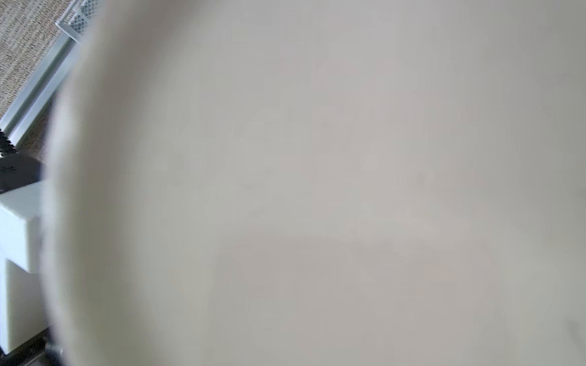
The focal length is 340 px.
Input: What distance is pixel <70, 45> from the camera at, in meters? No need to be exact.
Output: I'd estimate 0.57 m.
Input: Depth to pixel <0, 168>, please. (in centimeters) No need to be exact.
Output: Estimated at 16 cm.
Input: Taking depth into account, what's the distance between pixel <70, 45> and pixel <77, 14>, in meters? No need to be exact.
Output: I'd say 0.04 m.
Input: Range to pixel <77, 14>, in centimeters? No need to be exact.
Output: 56 cm from the camera.
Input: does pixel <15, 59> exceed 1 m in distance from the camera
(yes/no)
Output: no
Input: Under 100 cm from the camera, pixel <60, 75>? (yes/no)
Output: yes
